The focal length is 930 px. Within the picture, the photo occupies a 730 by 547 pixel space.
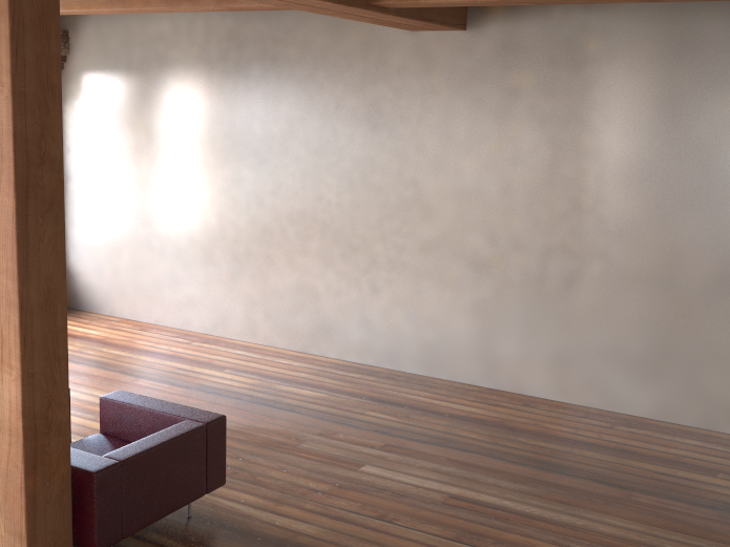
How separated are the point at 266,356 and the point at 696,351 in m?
3.94

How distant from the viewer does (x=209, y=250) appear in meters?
9.61

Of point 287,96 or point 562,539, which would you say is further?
point 287,96

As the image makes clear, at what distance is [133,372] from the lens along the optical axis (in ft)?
27.4

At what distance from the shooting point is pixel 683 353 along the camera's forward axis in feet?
24.3

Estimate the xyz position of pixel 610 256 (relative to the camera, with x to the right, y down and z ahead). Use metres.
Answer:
(2.00, -0.14, 7.59)

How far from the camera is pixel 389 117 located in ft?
27.5

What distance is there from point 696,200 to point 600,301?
1.12 m

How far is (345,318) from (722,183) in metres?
3.60

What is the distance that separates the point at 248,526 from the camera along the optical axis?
17.8ft

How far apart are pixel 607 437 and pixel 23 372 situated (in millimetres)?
4539

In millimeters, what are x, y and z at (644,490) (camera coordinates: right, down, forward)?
(1844, 1436, 6162)

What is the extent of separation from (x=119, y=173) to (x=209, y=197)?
1249 mm

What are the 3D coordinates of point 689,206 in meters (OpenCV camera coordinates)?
(2.51, -0.52, 7.24)

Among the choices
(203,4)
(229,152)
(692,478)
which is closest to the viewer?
(692,478)

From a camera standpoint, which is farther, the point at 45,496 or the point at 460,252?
the point at 460,252

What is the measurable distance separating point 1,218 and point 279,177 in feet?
16.3

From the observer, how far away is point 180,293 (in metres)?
9.88

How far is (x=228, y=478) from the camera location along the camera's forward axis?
6101 mm

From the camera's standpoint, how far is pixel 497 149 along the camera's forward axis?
7.93 meters

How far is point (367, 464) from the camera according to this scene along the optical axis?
6425 millimetres

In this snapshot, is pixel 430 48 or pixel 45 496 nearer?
pixel 45 496

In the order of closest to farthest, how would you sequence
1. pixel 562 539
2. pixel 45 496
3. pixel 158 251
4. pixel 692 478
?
1. pixel 45 496
2. pixel 562 539
3. pixel 692 478
4. pixel 158 251
